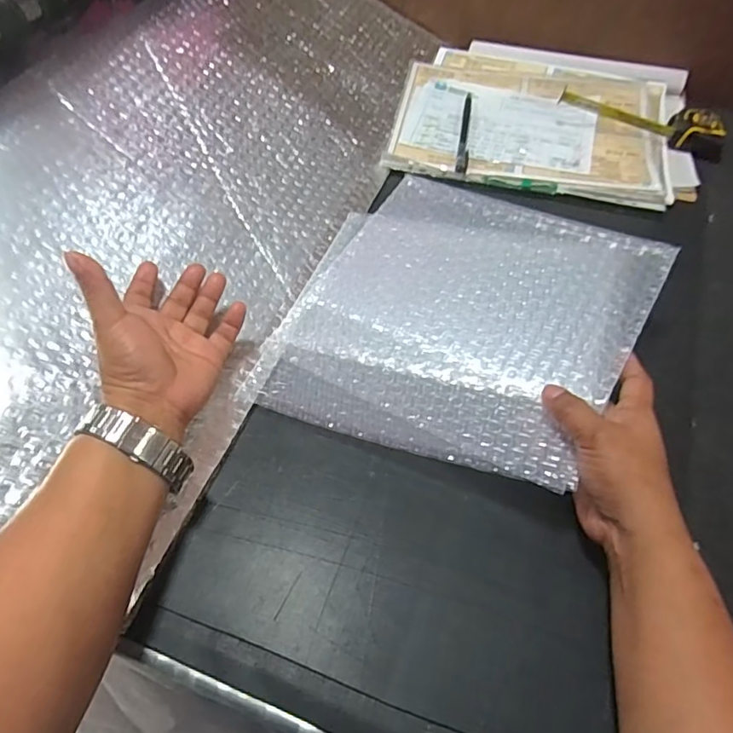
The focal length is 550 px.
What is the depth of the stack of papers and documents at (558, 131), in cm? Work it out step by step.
Endpoints: (392, 127), (698, 175)
True span ≈ 37.9 cm
Span in the image = sqrt((698 - 392)^2 + (175 - 127)^2) = 310 px
Distance from the camera = focal length * true span / span in the image = 550 * 37.9 / 310 = 67.2 cm
